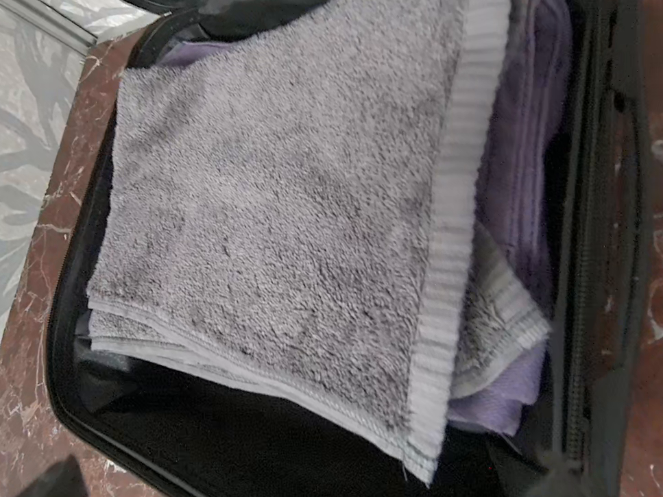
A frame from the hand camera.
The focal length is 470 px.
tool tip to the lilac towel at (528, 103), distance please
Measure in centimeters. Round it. 18 centimeters
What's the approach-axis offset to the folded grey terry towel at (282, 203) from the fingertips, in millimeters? 176 millimeters
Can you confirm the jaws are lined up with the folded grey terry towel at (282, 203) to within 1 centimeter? nope
